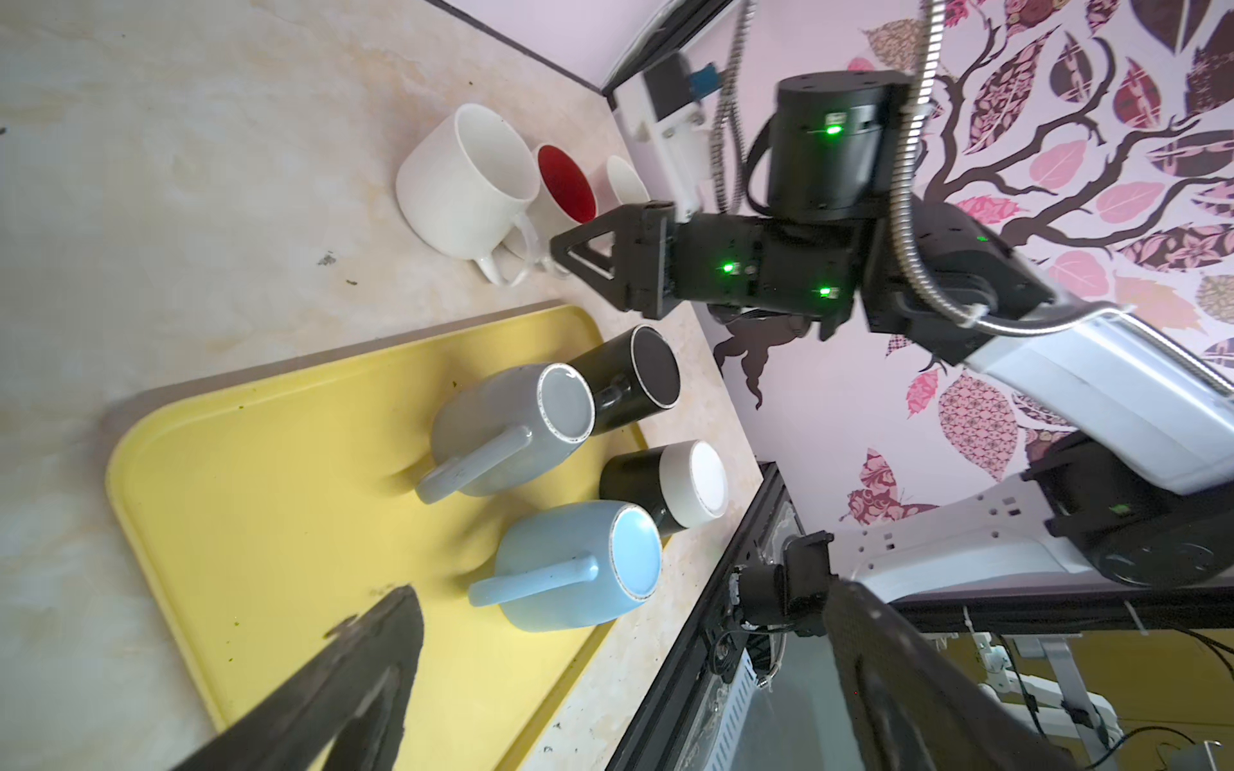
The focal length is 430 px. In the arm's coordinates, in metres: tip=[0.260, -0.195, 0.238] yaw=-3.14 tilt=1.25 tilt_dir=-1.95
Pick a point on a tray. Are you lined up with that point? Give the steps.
Tray: at (267, 466)
Where the gripper would land if lowered straight down: (293, 658)
Error right in the image ≈ -0.046 m
Error up in the image ≈ 0.081 m
Image right, in the arm's axes = (cos(yaw), sin(yaw)) = (cos(-3.14), sin(-3.14)) = (-1.000, -0.002)
Image up, in the arm's axes = (-sin(yaw), cos(yaw)) = (0.002, -1.000)
Move = error right × image right + error up × image up = -0.046 × (-1.000, -0.002) + 0.081 × (0.002, -1.000) = (0.046, -0.081) m
Target = tip + move = (0.260, -0.195) + (0.046, -0.081) = (0.306, -0.276) m
Length of the move = √(0.046² + (-0.081)²) = 0.093 m
Lined up (within 0.02 m)? 0.093 ≥ 0.02, so no
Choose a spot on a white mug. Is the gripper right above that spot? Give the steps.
White mug: at (466, 181)
Where the gripper would land if lowered straight down: (293, 658)
Error right in the image ≈ -0.017 m (measured parallel to the ground, though from here the point appears right of the landing spot)
Error up in the image ≈ 0.280 m
Image right, in the arm's axes = (cos(yaw), sin(yaw)) = (cos(-3.14), sin(-3.14)) = (-1.000, -0.002)
Image up, in the arm's axes = (-sin(yaw), cos(yaw)) = (0.002, -1.000)
Move = error right × image right + error up × image up = -0.017 × (-1.000, -0.002) + 0.280 × (0.002, -1.000) = (0.018, -0.280) m
Target = tip + move = (0.260, -0.195) + (0.018, -0.280) = (0.278, -0.475) m
Length of the move = √(0.018² + (-0.280)²) = 0.281 m
Lined up (within 0.02 m)? 0.281 ≥ 0.02, so no
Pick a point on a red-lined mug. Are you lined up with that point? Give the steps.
Red-lined mug: at (567, 184)
Where the gripper would land if lowered straight down: (293, 658)
Error right in the image ≈ 0.083 m
Error up in the image ≈ 0.402 m
Image right, in the arm's axes = (cos(yaw), sin(yaw)) = (cos(-3.14), sin(-3.14)) = (-1.000, -0.002)
Image up, in the arm's axes = (-sin(yaw), cos(yaw)) = (0.002, -1.000)
Move = error right × image right + error up × image up = 0.083 × (-1.000, -0.002) + 0.402 × (0.002, -1.000) = (-0.082, -0.402) m
Target = tip + move = (0.260, -0.195) + (-0.082, -0.402) = (0.178, -0.597) m
Length of the move = √((-0.082)² + (-0.402)²) = 0.410 m
Lined up (within 0.02 m)? 0.410 ≥ 0.02, so no
